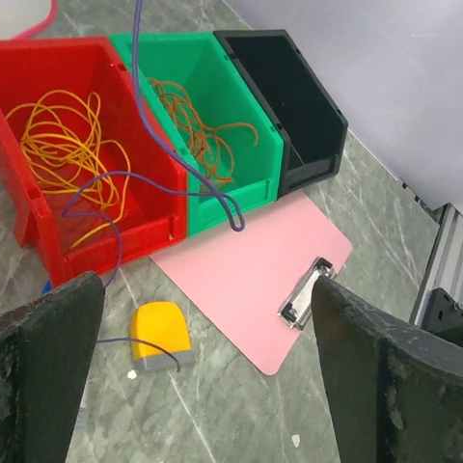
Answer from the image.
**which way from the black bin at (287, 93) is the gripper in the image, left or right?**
left

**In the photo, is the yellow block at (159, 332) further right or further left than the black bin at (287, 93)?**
left

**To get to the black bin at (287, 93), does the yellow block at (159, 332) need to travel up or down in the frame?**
up

